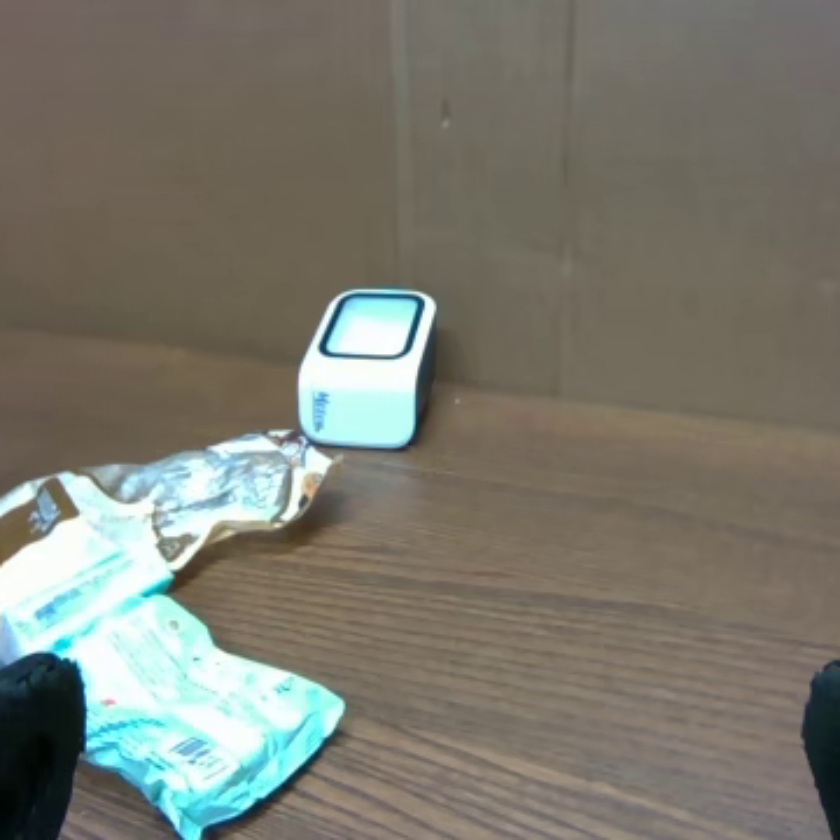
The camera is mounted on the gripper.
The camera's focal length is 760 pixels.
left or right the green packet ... left
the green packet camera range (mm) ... 296
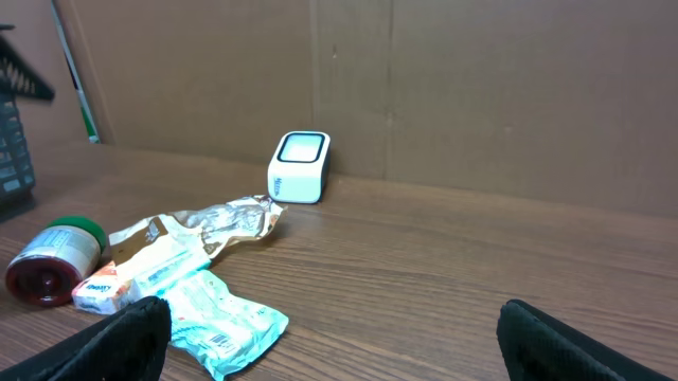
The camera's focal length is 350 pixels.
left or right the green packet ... left
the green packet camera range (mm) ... 296
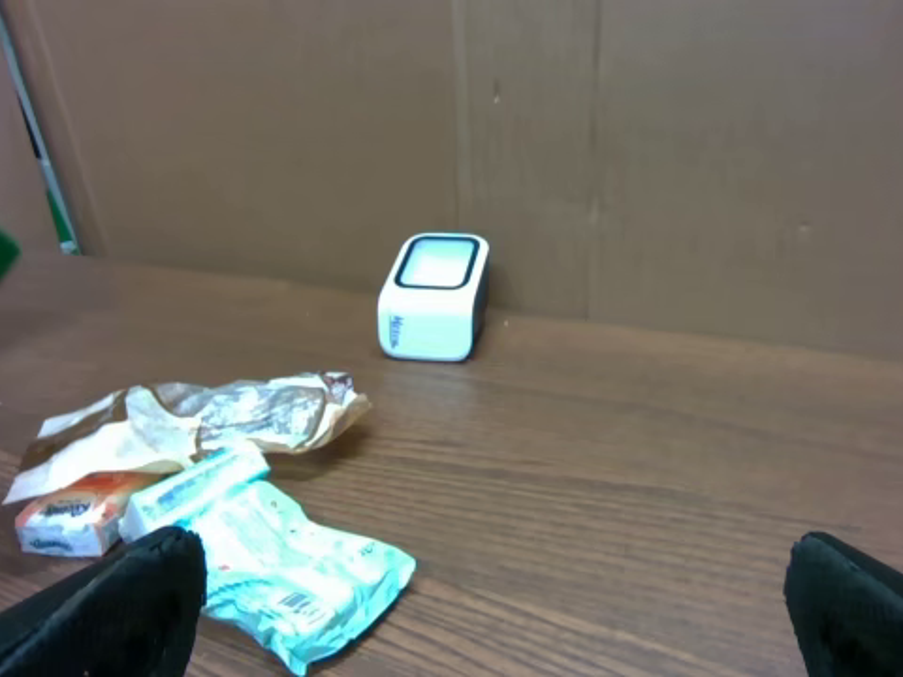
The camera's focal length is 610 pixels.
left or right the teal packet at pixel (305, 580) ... left
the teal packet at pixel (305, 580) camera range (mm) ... 297
